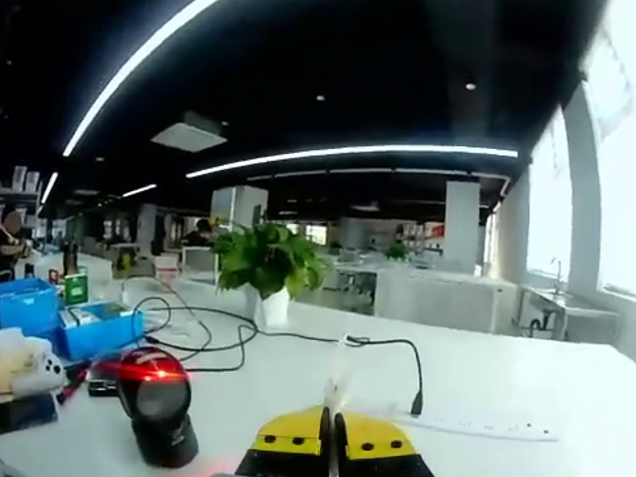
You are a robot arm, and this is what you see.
From this vantage point, how far off is the plant at [265, 256]? No need to be exact.
Answer: It's roughly 74 centimeters from the lens.
I'd like to know the width of the plant at [265, 256]. No need to be exact.
Answer: It's about 20 centimeters across.
how long is the plant at [265, 256]
No need to be exact.
Answer: Roughly 29 centimeters at its longest.
